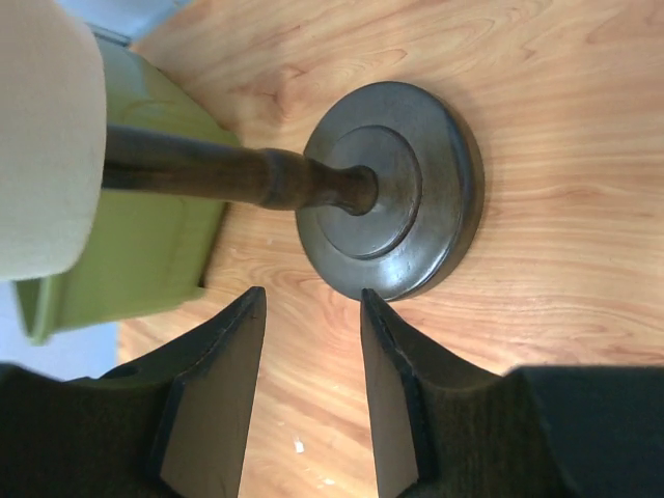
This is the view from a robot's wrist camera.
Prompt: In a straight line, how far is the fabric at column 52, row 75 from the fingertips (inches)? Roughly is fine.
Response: Approximately 4in

